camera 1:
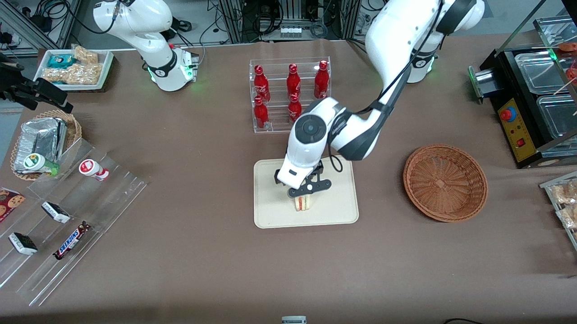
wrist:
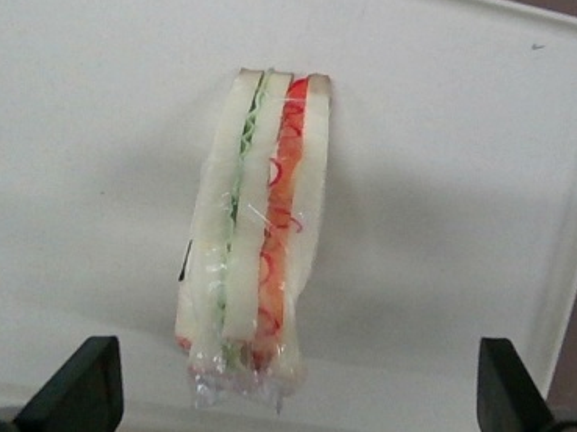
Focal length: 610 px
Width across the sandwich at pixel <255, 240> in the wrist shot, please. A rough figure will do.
2 inches
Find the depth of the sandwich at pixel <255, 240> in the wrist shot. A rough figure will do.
9 inches
